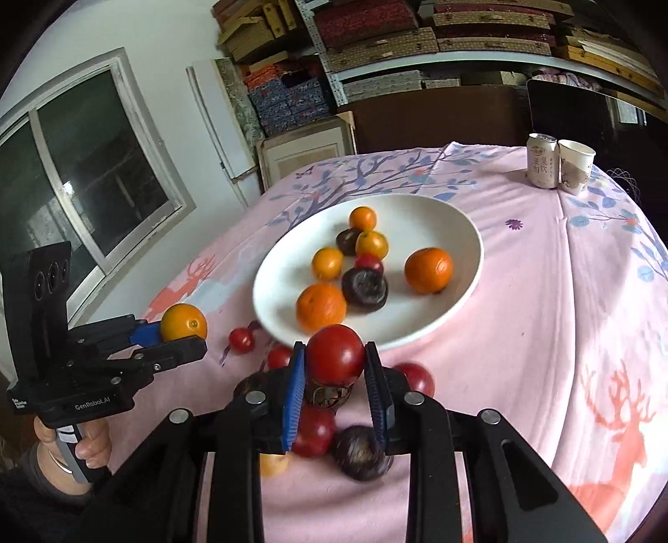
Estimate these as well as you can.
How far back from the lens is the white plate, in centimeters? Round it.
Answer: 32
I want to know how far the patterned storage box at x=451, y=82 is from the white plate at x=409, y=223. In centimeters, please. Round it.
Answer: 107
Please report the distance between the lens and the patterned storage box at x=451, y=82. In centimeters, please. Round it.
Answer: 81
